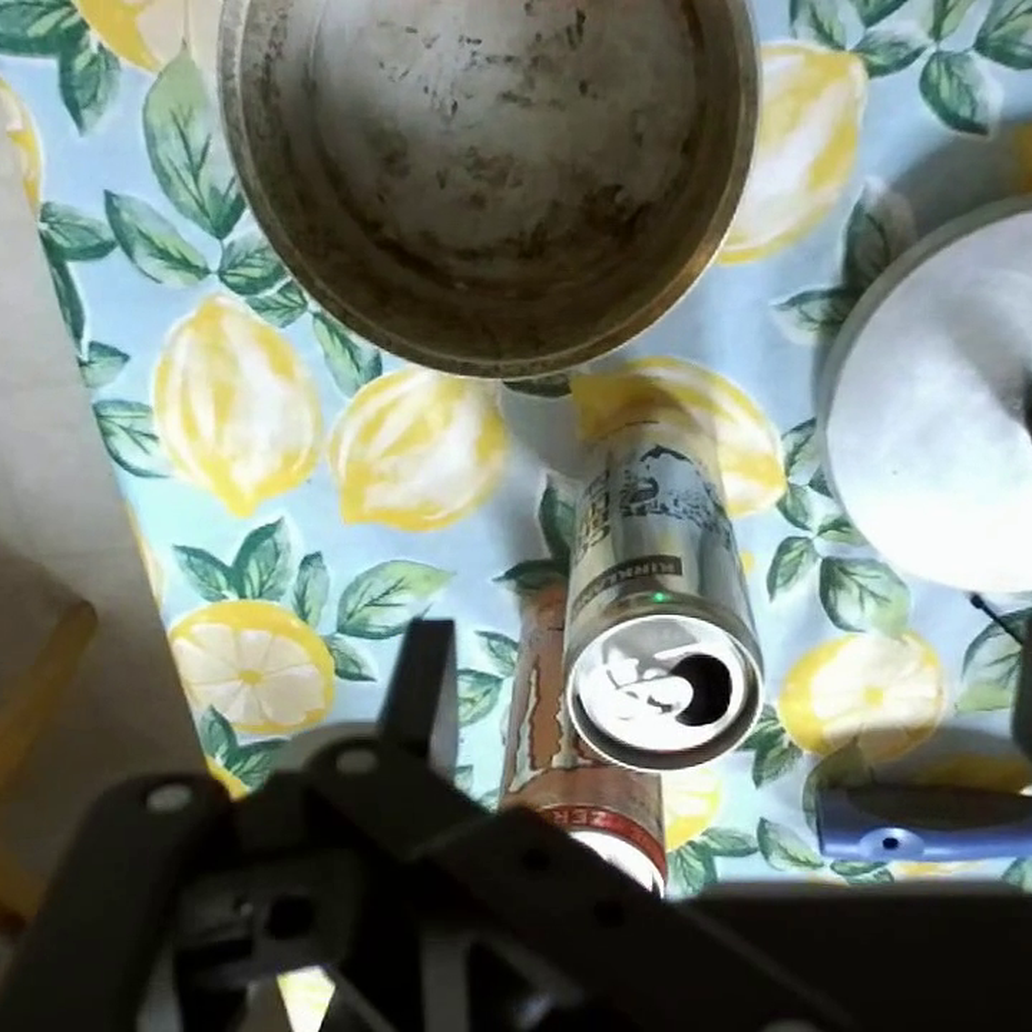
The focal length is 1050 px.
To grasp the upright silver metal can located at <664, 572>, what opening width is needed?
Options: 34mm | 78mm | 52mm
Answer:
52mm
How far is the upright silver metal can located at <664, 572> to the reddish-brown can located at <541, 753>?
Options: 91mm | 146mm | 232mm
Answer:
91mm
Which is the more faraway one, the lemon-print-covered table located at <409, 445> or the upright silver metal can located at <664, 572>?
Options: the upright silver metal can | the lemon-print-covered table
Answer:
the lemon-print-covered table
